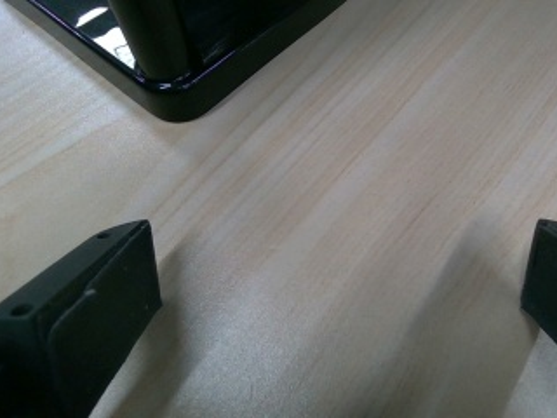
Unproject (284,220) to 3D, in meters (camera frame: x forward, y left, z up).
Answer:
(0.107, -0.002, -0.003)

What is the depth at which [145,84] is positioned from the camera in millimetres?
116

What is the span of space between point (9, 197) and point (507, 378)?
143 millimetres

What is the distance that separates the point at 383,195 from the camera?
4.30 inches

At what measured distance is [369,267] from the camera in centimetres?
10.0

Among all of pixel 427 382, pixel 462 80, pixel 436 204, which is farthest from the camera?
pixel 462 80

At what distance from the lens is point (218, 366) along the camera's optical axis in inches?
3.59

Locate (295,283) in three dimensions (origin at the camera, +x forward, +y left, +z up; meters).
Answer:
(0.099, -0.004, -0.019)

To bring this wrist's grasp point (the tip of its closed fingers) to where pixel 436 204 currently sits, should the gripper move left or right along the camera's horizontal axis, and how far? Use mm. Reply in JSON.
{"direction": "right", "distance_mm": 29}

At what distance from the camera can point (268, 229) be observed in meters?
0.11

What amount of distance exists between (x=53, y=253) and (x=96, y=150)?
0.03 meters

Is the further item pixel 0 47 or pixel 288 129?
pixel 0 47

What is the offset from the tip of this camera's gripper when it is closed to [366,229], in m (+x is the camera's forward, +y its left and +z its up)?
(-0.008, -0.008, 0.002)

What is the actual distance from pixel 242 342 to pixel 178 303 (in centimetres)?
2.0

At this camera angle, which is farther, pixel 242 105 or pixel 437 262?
pixel 242 105

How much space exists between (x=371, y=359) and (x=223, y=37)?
0.10 m

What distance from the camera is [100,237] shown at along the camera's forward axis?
0.253 feet

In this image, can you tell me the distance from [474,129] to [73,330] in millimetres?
120

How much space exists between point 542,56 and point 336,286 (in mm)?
116

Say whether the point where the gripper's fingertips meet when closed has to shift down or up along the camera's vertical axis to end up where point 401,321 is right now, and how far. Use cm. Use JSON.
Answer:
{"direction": "down", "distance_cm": 2.1}

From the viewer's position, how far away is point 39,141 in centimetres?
12.4

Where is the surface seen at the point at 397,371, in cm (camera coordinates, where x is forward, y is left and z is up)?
(8.8, -2.9, -3.9)

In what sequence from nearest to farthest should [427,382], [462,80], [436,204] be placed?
[427,382] → [436,204] → [462,80]

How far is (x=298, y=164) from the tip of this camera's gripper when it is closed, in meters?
0.02

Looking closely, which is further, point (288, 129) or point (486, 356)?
point (288, 129)

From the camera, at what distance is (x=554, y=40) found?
13.5 centimetres

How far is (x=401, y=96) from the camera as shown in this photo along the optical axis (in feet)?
0.41
